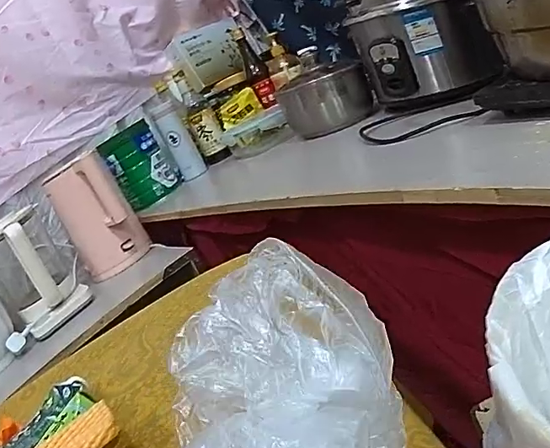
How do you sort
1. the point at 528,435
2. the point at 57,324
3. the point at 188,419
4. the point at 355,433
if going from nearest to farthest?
1. the point at 355,433
2. the point at 188,419
3. the point at 528,435
4. the point at 57,324

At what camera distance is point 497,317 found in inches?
11.51

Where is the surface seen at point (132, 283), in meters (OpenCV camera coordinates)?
(-0.252, 0.097, 0.902)

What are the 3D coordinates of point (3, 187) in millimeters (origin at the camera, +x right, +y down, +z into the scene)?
(-593, -115, 1049)

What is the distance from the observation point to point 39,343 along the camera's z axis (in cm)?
86.2

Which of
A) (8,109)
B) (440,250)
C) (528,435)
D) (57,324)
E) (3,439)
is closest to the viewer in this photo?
(528,435)

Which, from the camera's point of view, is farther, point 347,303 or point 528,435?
point 528,435

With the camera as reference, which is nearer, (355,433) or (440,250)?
(355,433)

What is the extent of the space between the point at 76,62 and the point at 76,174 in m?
0.359

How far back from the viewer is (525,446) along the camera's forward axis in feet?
0.700

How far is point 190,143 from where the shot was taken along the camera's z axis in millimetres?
1198

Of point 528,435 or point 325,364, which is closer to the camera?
point 325,364

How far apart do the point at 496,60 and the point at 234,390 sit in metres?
0.876

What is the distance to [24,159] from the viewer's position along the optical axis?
3.544ft

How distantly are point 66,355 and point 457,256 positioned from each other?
1.998 feet

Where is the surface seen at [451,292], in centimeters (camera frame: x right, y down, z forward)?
(24.7, 9.0, 70.5)

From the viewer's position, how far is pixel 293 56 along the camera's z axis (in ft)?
4.184

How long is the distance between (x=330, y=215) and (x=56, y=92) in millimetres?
752

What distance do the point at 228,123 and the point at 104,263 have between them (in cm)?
45.5

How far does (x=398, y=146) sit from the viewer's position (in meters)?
0.698

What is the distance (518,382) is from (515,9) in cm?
48.0

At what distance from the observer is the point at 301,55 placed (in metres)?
1.280

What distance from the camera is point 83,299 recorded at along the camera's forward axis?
0.908 metres
